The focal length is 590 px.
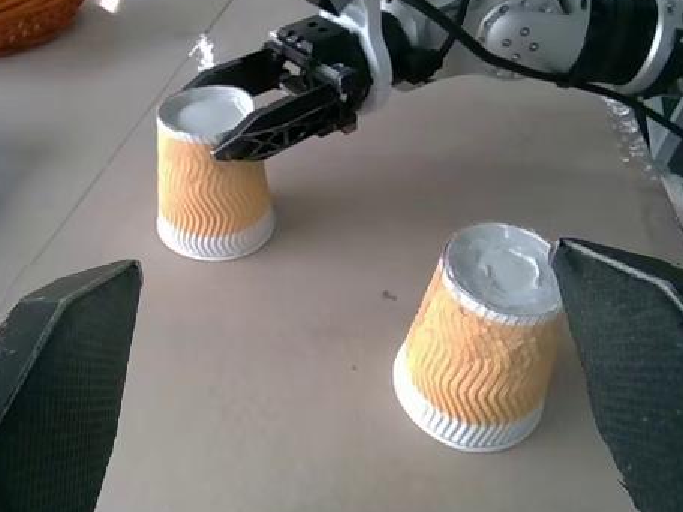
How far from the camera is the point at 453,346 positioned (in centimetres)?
24.3

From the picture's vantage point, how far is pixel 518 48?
13.93 inches

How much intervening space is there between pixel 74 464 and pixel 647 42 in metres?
0.388

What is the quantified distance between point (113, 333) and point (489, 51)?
1.050ft

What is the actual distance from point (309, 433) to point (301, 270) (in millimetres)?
103

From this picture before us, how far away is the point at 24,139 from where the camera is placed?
427 millimetres

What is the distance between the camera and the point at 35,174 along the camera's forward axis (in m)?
0.399

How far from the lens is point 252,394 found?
0.929 feet

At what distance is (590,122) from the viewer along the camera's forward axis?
482 mm

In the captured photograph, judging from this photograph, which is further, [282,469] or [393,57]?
[393,57]

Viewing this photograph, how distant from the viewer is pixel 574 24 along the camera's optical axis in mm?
350

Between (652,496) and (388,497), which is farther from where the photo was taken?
(388,497)

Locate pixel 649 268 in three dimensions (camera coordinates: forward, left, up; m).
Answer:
(0.081, -0.041, -0.002)

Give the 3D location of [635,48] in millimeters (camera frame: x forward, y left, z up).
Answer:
(359, -174, 124)

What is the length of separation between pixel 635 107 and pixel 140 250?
34.2 cm

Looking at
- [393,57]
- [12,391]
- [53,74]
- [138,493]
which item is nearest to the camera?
[12,391]

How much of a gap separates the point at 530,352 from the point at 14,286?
0.277 m

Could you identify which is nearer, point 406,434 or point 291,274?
point 406,434

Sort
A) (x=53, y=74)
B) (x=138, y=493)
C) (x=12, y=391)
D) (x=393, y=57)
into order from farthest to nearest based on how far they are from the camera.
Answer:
(x=53, y=74)
(x=393, y=57)
(x=138, y=493)
(x=12, y=391)

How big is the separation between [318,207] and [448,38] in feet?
0.423

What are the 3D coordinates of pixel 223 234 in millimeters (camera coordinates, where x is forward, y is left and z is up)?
(341, 69, 13)

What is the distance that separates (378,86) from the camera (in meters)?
0.332

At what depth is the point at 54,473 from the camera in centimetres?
6.6
